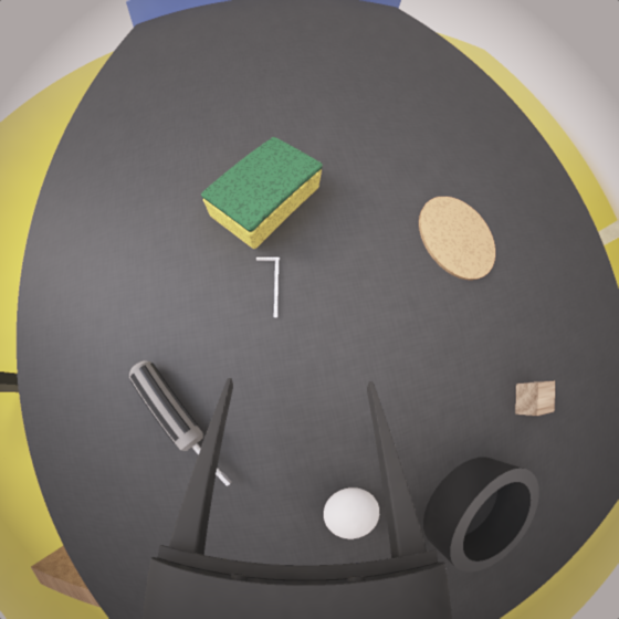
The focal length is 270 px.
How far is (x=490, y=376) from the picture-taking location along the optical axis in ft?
0.68

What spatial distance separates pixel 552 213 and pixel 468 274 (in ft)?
0.81

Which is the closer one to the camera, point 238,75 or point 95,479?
point 95,479

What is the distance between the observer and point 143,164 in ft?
0.76

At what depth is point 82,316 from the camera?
0.618ft

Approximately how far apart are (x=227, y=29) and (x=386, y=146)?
0.50m

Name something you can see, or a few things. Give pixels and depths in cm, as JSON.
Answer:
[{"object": "coaster", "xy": [457, 238], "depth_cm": 23.3}, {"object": "sponge", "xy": [262, 190], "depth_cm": 19.2}, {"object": "screwdriver", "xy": [168, 409], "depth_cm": 16.0}, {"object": "ball", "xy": [352, 513], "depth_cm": 14.0}, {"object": "cube", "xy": [535, 398], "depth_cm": 17.8}, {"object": "hex key", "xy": [275, 282], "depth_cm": 20.8}]

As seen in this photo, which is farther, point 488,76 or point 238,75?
point 488,76

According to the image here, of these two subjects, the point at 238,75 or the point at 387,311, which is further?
the point at 238,75

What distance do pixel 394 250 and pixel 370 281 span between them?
3.9cm

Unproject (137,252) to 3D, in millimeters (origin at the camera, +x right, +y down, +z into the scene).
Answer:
(-155, -51, 207)

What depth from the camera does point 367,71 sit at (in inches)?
12.12

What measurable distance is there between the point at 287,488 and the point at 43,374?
25.5 centimetres

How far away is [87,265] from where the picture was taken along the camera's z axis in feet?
0.66

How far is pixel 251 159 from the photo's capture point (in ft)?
0.66

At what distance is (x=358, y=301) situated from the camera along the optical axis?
21.3cm

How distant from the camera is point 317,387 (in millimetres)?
194

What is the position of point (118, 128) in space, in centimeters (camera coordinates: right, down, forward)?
(-25.8, -24.5, 24.5)
